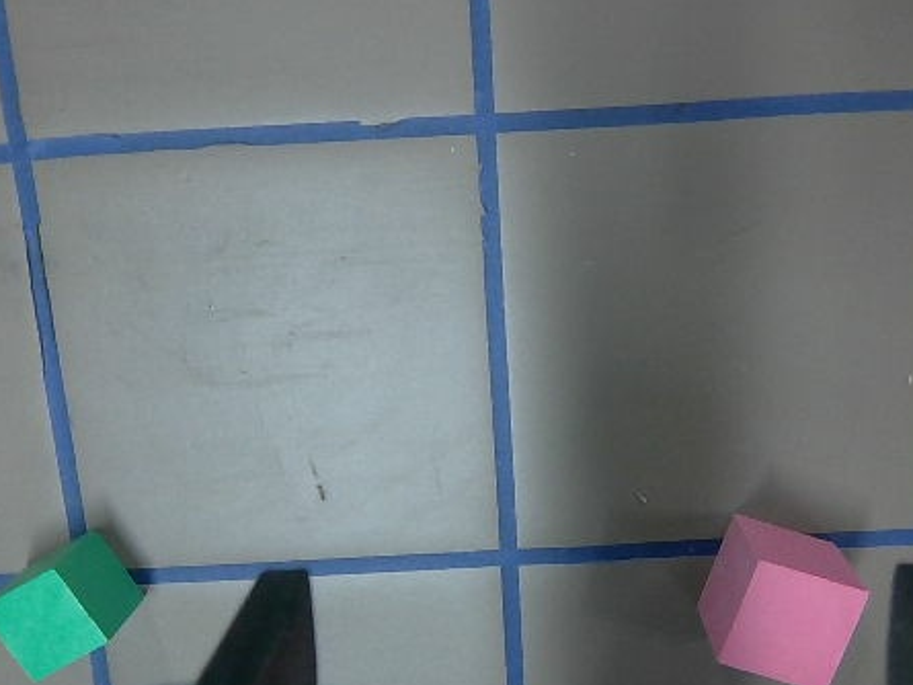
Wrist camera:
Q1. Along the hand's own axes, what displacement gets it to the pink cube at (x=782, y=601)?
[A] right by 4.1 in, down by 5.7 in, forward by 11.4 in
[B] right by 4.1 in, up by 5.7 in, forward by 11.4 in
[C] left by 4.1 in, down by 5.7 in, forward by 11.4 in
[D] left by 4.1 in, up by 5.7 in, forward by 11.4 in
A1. A

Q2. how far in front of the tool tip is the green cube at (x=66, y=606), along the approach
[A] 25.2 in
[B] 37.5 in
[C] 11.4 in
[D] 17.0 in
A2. C

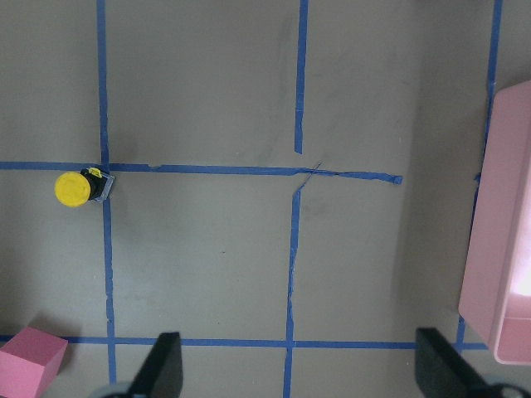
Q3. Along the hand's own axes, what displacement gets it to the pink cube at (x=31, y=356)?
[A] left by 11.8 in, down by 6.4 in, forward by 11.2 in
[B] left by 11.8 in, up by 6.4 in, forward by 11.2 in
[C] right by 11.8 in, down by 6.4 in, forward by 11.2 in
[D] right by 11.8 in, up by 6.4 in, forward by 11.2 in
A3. A

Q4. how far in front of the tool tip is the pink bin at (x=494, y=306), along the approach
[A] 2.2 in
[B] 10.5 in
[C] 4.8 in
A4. B

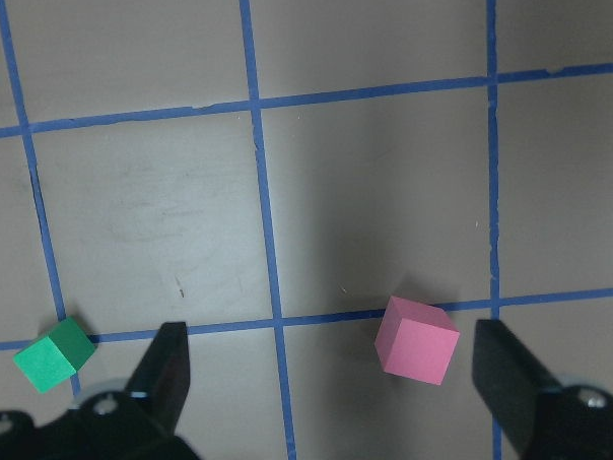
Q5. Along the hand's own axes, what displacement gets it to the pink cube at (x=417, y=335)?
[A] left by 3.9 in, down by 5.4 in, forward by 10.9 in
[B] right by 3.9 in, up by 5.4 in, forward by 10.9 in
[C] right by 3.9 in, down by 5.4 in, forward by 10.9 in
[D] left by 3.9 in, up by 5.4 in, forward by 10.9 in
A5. C

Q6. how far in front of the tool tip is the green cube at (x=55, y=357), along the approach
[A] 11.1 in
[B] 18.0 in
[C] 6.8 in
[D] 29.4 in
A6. A

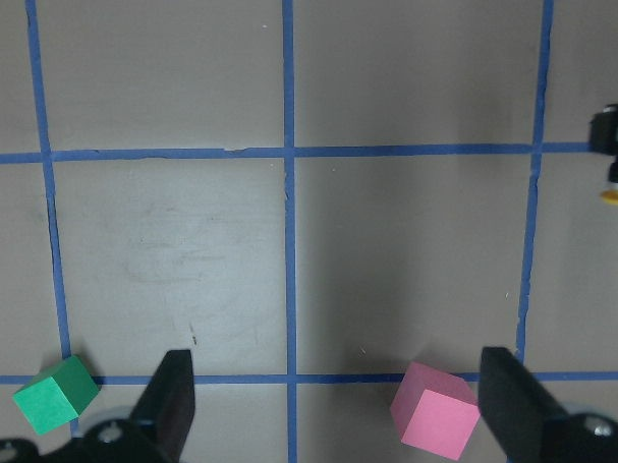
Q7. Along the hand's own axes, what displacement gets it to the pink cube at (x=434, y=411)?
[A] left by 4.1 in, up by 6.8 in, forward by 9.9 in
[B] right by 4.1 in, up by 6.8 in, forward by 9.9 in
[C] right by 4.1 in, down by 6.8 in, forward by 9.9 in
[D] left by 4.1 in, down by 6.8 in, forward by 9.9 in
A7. C

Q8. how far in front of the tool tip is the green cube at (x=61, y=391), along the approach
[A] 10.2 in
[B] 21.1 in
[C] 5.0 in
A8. A

